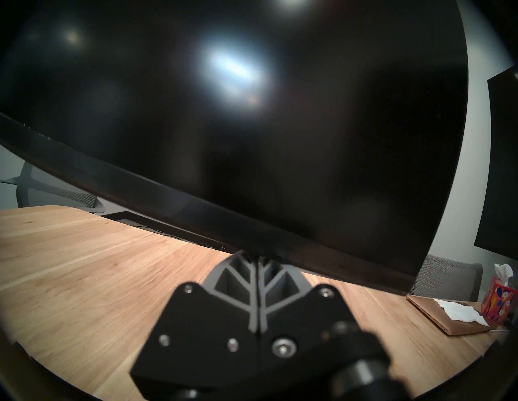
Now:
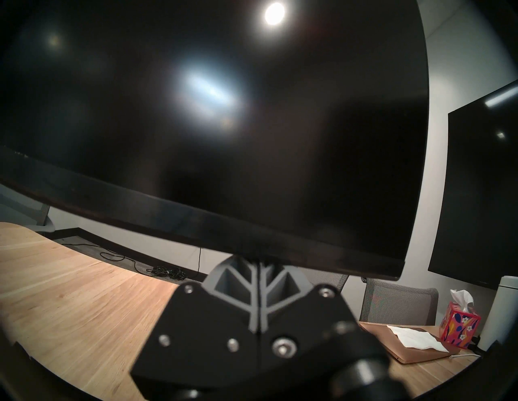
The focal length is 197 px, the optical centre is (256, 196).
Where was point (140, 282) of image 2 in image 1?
[191, 249]
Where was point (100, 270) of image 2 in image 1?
[152, 240]
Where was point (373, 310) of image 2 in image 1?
[421, 283]
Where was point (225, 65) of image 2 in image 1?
moved
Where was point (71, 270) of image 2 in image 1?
[125, 241]
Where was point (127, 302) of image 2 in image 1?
[181, 267]
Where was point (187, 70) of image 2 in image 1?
moved
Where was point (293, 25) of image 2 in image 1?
out of view
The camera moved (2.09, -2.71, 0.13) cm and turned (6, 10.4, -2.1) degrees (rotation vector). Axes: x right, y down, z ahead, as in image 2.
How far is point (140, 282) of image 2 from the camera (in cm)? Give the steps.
Match in image 1: (191, 249)
Lens distortion: too large to triangulate
Estimated depth ≈ 43.5 cm
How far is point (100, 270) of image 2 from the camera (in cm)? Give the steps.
Match in image 1: (152, 240)
Lens distortion: too large to triangulate
Estimated depth ≈ 41.1 cm
